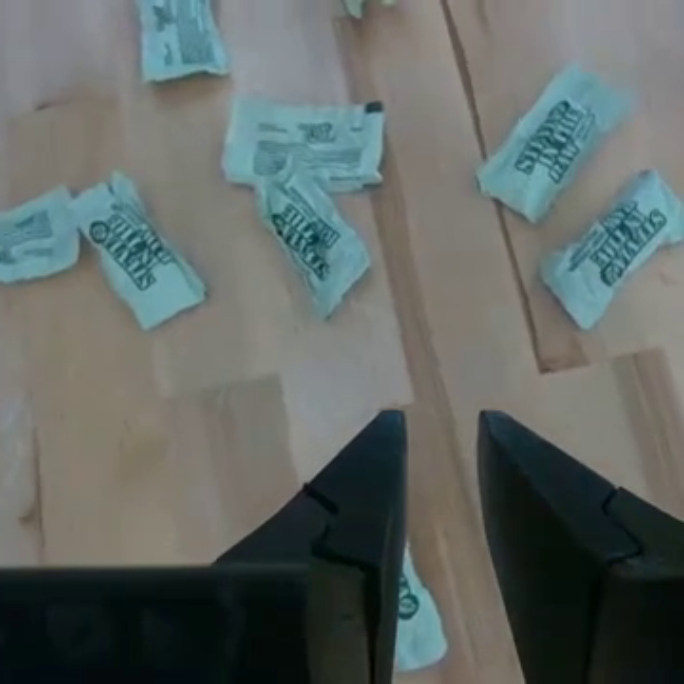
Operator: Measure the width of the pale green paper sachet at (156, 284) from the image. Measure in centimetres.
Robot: approximately 2.4 centimetres
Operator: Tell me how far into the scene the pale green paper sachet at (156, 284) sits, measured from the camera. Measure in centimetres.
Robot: approximately 21.7 centimetres
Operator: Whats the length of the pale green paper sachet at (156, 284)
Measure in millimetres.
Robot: approximately 56 millimetres
